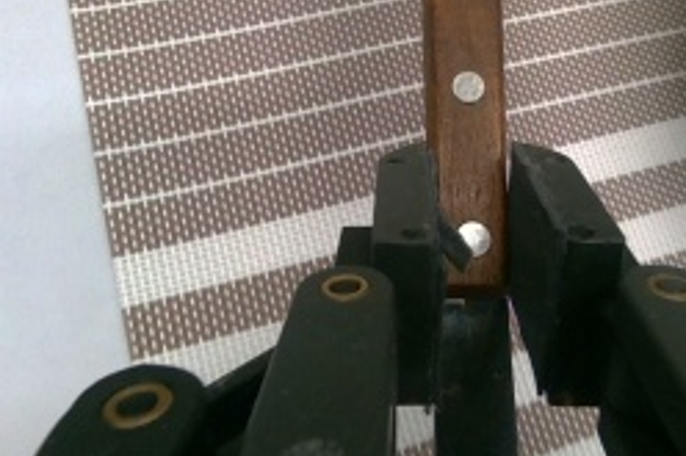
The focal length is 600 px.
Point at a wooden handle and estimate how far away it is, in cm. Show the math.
Position in the image: (471, 181)
Endpoints: (427, 76), (502, 74)
Apparent size = √((502 − 427)² + (76 − 74)²) = 75 px
True size ≈ 1.2 cm
Depth = focal length × true size ÷ apparent size = 600 × 1.2 ÷ 75 = 9.6 cm
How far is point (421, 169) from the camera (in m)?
0.093
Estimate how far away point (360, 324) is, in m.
0.066
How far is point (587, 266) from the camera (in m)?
0.076
